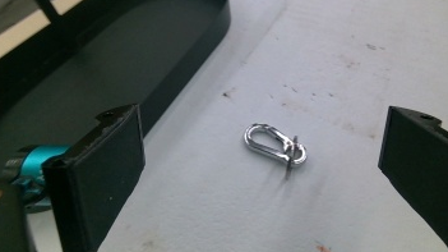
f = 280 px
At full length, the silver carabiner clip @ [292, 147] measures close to 0.047 m.
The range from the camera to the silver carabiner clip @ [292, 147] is 0.202 m.
